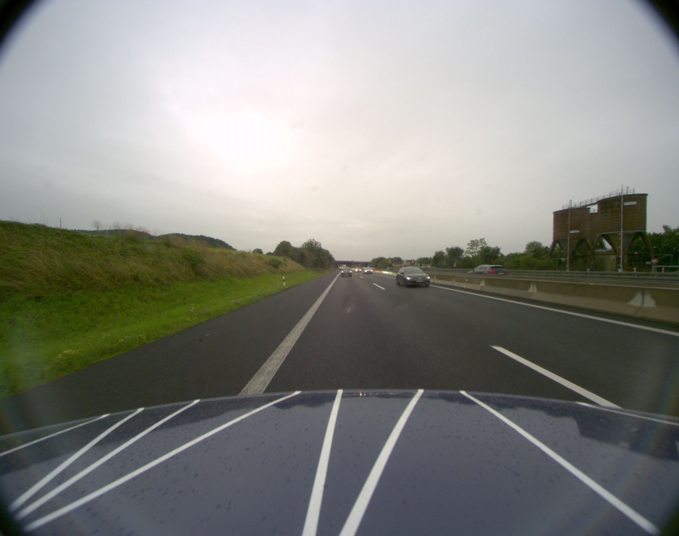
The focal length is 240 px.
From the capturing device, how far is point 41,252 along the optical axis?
8.52 m

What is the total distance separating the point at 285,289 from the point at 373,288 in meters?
6.58

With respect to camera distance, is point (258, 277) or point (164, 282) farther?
point (258, 277)

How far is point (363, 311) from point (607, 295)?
722 centimetres

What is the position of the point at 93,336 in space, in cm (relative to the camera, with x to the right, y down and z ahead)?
(-668, 178, 644)

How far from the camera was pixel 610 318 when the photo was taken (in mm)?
6716

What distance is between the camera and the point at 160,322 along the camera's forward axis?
7.85 metres

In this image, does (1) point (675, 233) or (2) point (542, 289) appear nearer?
(2) point (542, 289)

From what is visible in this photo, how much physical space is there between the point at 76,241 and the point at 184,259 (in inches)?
197

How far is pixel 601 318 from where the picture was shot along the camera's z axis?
694cm

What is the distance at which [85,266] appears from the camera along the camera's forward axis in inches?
350

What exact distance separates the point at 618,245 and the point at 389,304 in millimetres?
61973

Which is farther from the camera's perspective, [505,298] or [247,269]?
[247,269]

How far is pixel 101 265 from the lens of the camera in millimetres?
9506

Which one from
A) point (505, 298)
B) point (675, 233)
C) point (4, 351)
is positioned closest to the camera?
point (4, 351)

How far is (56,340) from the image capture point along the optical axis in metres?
5.90

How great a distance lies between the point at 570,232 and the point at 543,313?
68.3 meters

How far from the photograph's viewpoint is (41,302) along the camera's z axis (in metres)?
6.81

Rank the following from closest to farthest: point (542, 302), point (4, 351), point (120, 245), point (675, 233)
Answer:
point (4, 351) < point (542, 302) < point (120, 245) < point (675, 233)

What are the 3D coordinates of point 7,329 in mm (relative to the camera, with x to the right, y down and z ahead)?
(-7869, 1391, 5636)

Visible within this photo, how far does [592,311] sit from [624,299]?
0.83 meters

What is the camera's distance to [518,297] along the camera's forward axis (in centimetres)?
1035

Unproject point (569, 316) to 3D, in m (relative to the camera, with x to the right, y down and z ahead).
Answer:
(7.05, 1.40, 7.36)
